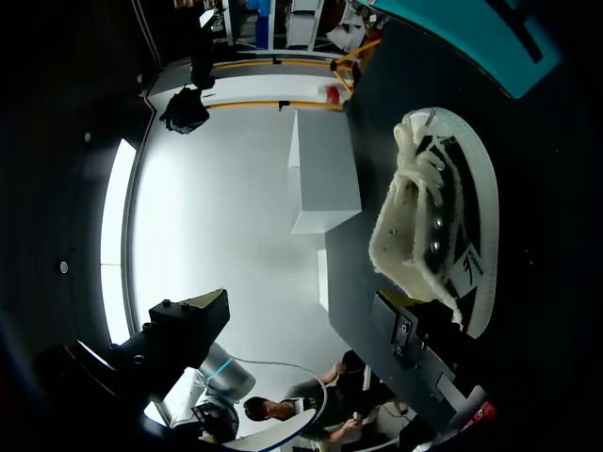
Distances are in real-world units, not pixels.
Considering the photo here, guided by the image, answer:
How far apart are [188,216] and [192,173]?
16.43 inches

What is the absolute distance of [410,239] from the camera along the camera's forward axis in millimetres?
182

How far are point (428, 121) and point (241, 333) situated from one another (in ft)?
5.949

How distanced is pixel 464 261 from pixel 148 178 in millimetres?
2362

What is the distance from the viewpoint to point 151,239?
151.6cm

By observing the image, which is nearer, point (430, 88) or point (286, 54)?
point (430, 88)

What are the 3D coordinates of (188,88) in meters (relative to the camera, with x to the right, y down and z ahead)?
(-0.887, -1.051, 1.095)

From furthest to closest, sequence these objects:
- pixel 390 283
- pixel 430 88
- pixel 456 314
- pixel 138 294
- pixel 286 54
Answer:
pixel 286 54 → pixel 138 294 → pixel 390 283 → pixel 430 88 → pixel 456 314

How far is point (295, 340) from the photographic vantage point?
4.981 ft

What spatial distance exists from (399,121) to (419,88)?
0.248 ft

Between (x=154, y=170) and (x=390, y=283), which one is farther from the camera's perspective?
(x=154, y=170)

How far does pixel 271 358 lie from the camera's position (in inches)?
57.67

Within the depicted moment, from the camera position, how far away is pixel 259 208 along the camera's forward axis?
5.494 feet

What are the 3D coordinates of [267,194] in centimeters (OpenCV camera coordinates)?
(-31.0, -25.6, 170.3)

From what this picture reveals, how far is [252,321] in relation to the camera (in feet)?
4.940

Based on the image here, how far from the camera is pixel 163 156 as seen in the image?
1.662 m

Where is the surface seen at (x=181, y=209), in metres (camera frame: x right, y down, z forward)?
(-1.122, -0.133, 1.596)

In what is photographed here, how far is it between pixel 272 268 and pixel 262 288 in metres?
0.190

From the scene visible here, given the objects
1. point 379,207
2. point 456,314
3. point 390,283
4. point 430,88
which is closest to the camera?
point 456,314

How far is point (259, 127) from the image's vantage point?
181.5 cm

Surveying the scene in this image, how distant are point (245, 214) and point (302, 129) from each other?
4.240 feet

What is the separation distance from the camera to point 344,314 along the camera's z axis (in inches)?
22.66
